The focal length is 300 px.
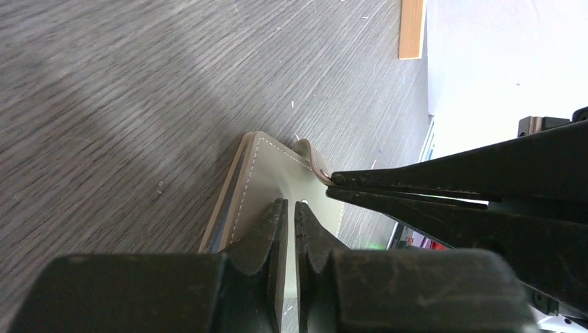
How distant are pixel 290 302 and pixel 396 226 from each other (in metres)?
0.286

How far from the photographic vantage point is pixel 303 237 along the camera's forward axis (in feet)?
0.305

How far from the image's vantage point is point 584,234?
0.234 ft

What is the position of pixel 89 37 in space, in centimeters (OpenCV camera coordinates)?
(-5.9, -3.8, 8.6)

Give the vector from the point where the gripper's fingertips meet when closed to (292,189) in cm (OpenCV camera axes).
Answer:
(0.2, -0.7, 0.8)

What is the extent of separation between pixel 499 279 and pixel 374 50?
279mm

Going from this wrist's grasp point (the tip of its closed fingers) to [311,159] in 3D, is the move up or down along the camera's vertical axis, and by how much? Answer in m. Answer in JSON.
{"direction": "up", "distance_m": 0.023}

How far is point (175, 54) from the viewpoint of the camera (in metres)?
0.109

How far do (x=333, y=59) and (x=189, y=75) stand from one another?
12.6 centimetres

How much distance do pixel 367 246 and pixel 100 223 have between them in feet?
0.953

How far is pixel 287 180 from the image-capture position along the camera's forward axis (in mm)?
153

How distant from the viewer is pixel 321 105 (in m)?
0.207

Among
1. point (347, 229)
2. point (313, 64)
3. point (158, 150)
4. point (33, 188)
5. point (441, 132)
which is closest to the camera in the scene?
point (33, 188)

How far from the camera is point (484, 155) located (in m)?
0.098

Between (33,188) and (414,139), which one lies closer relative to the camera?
(33,188)

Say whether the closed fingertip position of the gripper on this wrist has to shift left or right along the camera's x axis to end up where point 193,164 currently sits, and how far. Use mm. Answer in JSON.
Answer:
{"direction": "left", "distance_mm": 39}

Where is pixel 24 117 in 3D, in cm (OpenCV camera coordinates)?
(-6.9, -1.3, 7.6)

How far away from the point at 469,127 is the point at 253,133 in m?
0.575

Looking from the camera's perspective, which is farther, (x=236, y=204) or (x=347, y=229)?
(x=347, y=229)

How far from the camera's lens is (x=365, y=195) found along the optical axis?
133mm

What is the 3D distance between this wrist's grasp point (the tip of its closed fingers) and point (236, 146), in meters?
0.039

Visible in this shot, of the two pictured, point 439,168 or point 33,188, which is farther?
point 439,168

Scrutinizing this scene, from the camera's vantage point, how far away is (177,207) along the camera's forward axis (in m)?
0.118

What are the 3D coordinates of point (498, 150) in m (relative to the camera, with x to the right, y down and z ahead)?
(0.065, -0.006, 0.094)

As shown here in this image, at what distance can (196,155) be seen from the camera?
0.404 ft

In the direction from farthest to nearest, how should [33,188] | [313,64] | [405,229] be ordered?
[405,229] → [313,64] → [33,188]

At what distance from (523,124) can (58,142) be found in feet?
0.606
